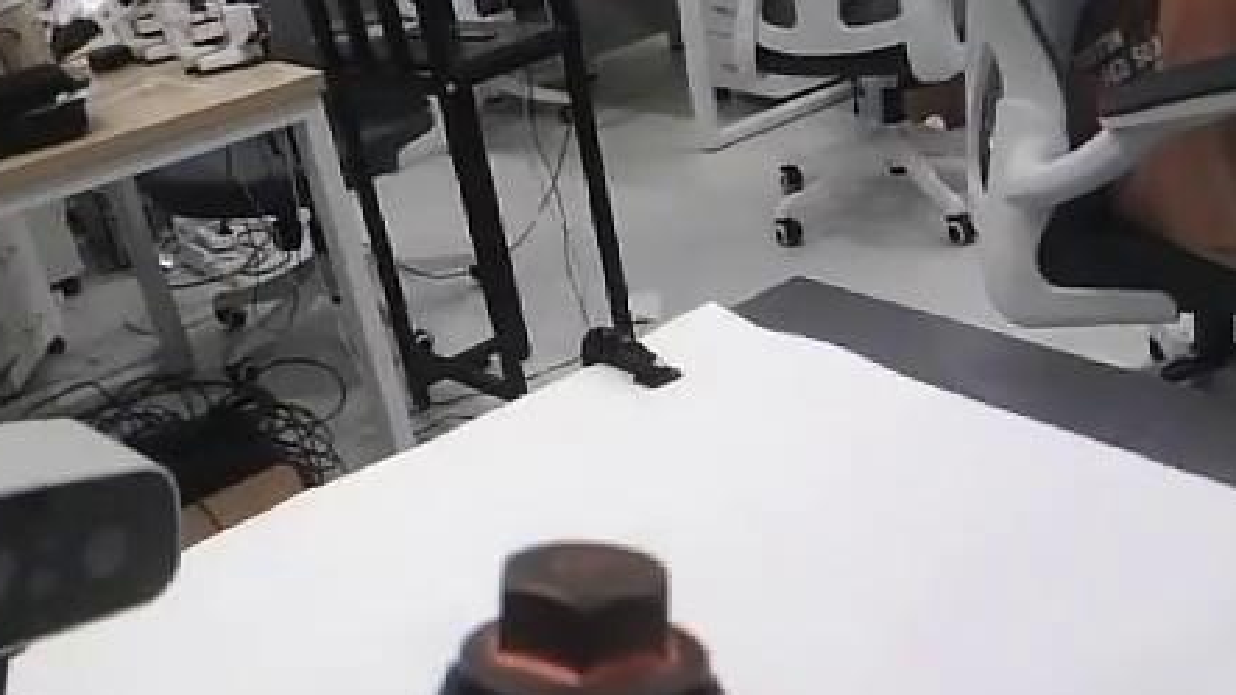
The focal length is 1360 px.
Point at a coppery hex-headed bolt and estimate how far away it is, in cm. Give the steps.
Location: (587, 604)
Opposite edges: (500, 609), (668, 609)
Span in the image = 668 - 500 = 168 px
Real span ≈ 1.3 cm
Distance from the camera = focal length * real span / span in the image = 1360 * 1.3 / 168 = 10.5 cm
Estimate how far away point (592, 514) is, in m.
0.663
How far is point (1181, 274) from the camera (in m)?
1.594
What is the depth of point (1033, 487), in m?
0.616
